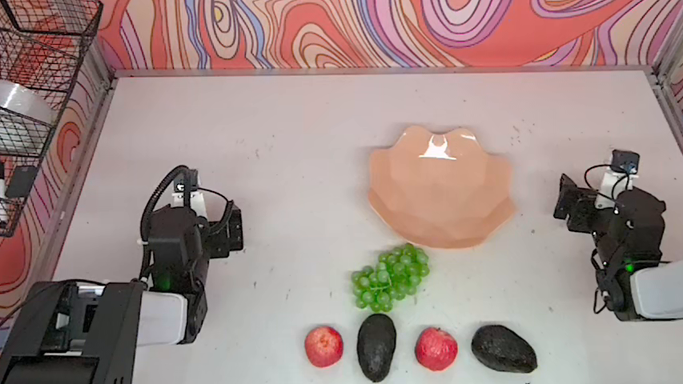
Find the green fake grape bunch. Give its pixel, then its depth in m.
(398, 272), 0.891 m
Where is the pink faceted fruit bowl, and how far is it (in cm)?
(443, 190), 104.0 cm
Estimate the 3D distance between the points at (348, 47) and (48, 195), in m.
0.64
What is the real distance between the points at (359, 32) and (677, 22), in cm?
65.9
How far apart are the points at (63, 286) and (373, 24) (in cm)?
82.9
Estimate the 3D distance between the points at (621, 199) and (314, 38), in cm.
68.5
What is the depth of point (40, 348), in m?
0.47
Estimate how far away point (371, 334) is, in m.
0.83
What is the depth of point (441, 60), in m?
1.27
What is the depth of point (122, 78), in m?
1.25
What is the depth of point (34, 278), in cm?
98.4
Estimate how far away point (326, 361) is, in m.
0.82
